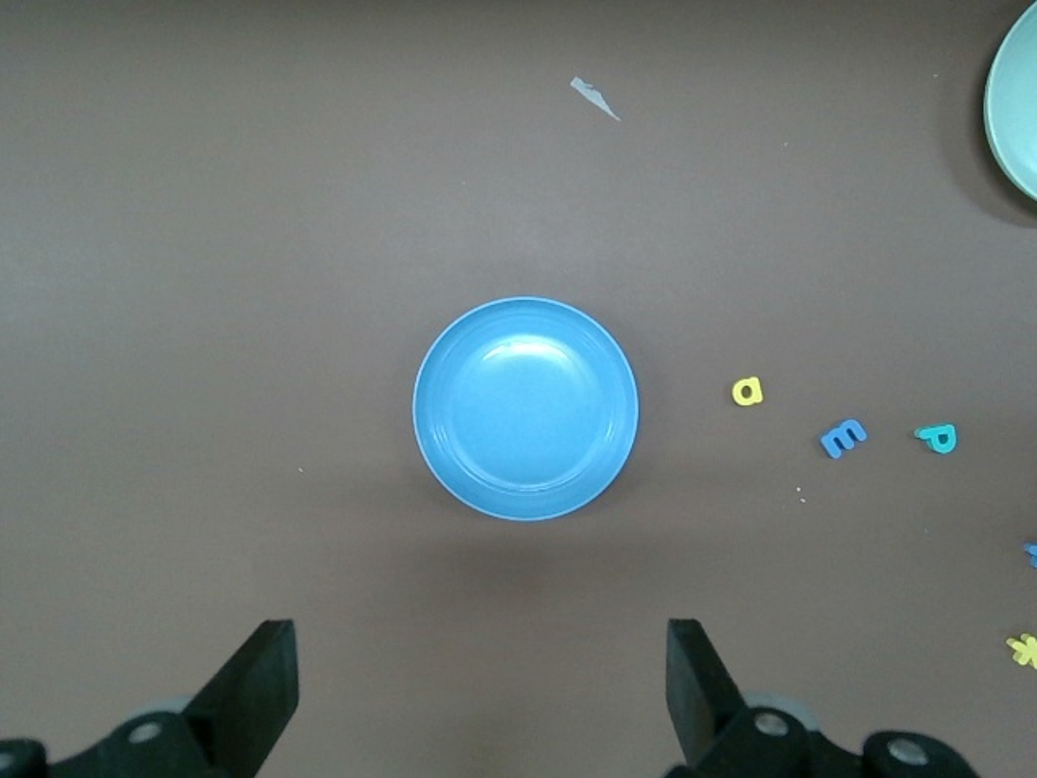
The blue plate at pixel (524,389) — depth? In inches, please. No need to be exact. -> 22 inches.
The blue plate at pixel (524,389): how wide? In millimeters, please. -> 197 millimeters.
